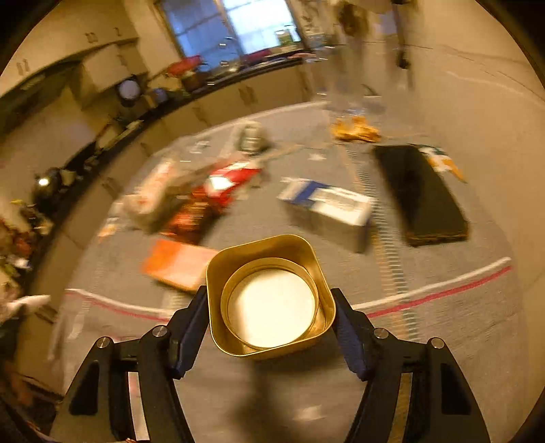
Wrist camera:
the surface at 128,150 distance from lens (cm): 105
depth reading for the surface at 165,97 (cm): 129
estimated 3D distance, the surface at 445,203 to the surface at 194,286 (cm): 26
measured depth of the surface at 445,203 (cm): 15
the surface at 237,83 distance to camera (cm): 112
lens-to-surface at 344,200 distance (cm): 17
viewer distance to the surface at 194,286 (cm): 17
